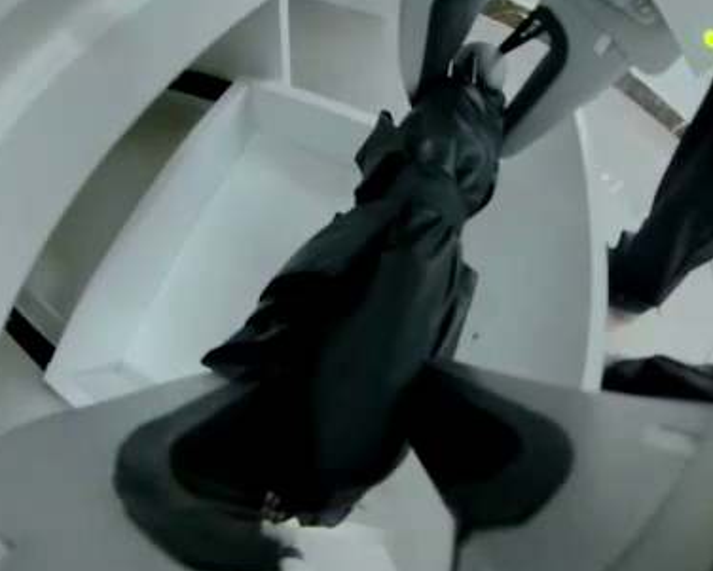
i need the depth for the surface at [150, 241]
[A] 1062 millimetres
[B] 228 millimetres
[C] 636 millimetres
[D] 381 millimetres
B
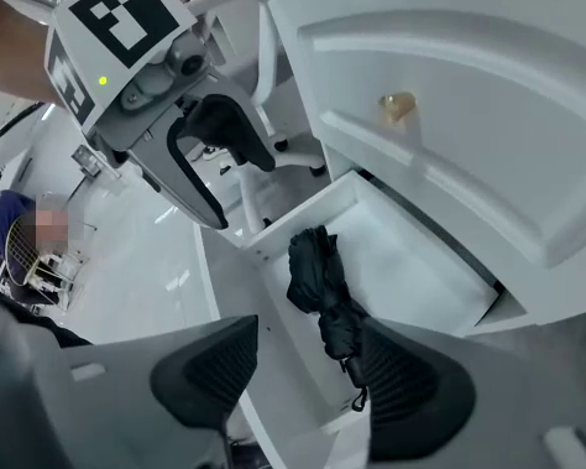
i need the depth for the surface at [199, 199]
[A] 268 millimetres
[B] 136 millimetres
B
